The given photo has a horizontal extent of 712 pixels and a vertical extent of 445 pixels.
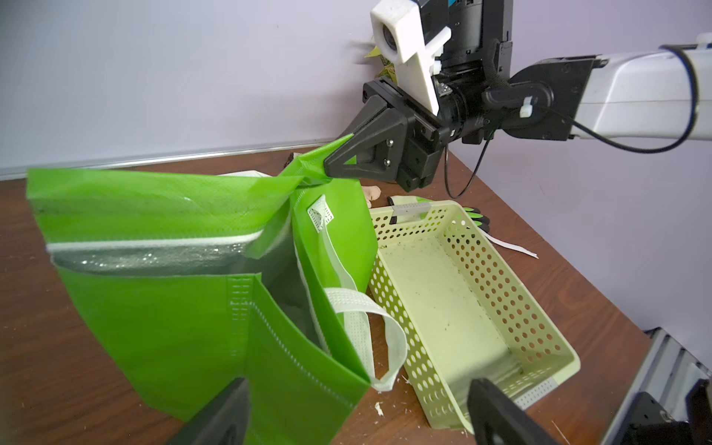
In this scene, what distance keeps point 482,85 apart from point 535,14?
1.844ft

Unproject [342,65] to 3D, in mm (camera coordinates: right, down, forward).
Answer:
(-31, -356, 546)

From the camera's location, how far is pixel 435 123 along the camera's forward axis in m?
0.222

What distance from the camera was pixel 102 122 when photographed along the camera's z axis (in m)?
0.411

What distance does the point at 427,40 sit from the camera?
187 mm

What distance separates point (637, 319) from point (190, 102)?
1005 millimetres

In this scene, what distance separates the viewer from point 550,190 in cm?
63.1

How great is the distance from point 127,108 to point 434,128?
0.502m

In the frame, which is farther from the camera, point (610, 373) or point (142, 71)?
point (610, 373)

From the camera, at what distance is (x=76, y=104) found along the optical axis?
38.2cm

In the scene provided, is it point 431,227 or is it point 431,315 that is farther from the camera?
point 431,227

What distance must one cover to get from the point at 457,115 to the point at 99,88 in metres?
0.522

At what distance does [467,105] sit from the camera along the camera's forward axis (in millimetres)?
253

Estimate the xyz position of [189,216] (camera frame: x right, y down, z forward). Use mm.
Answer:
(-76, -10, 113)

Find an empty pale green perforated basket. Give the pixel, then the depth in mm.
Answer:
(455, 300), 432 mm

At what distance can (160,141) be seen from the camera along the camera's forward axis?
0.470m

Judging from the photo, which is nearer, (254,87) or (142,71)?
(142,71)

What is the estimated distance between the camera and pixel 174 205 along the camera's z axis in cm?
10.8
